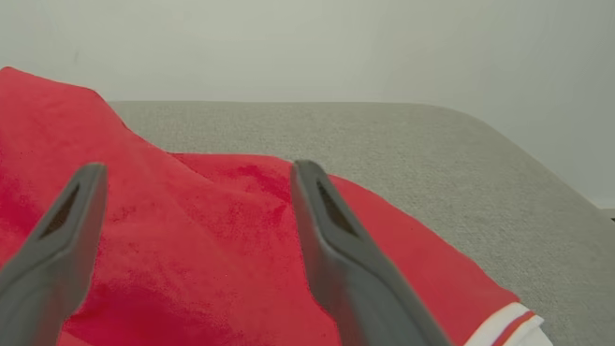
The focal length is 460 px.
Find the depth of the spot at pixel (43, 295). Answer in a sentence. The camera's distance to the spot at pixel (43, 295) comes out to 7.0 cm.
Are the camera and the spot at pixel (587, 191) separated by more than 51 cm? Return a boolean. True
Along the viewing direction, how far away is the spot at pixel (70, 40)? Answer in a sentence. The distance from the camera to the spot at pixel (70, 40) is 60.4 cm.
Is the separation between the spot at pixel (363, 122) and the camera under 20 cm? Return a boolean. False
